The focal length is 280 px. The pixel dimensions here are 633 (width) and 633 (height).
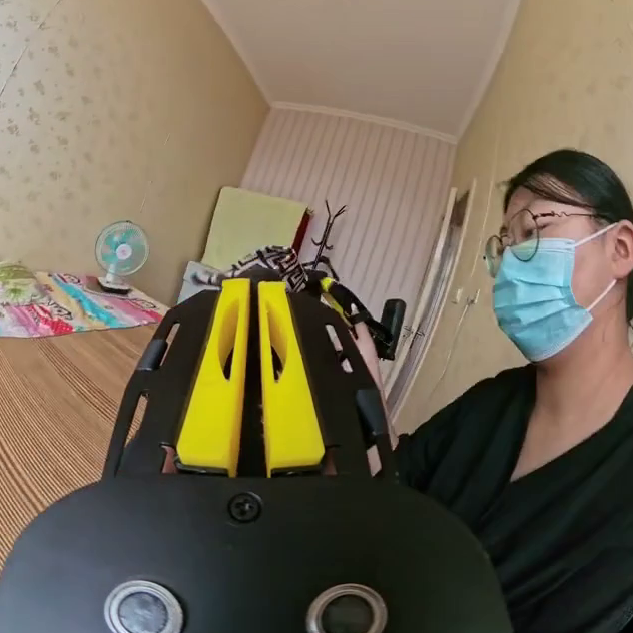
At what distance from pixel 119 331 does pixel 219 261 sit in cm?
182.3

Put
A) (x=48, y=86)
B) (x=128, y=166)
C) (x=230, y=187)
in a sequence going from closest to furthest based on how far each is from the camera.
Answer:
(x=48, y=86) → (x=128, y=166) → (x=230, y=187)

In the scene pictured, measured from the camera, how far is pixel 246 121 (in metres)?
2.773

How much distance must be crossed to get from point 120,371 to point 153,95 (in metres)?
2.132

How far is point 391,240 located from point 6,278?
331.2 centimetres

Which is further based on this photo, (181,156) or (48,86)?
(181,156)

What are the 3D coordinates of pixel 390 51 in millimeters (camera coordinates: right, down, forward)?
(799, -2294, 1809)

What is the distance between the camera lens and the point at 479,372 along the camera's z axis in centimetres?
121.6

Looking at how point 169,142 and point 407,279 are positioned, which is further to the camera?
point 407,279

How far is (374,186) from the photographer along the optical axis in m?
2.996

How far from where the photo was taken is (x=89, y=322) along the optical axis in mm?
1148

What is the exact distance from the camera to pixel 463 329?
158.7 centimetres

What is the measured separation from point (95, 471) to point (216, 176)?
118.07 inches

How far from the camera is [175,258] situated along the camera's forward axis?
2642 millimetres

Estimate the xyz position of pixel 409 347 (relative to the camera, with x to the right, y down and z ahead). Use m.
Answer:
(0.793, 0.266, 2.383)

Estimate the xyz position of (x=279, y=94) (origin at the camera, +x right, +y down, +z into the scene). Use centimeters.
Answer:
(-34.1, -276.6, 284.8)

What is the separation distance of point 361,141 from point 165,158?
2244mm

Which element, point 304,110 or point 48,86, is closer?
point 48,86

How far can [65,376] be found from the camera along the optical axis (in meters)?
0.725

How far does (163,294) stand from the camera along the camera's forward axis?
8.694 feet

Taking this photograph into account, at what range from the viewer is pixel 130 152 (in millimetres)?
1630

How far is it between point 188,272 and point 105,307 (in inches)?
59.04

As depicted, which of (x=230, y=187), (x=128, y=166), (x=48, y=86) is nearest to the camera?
(x=48, y=86)
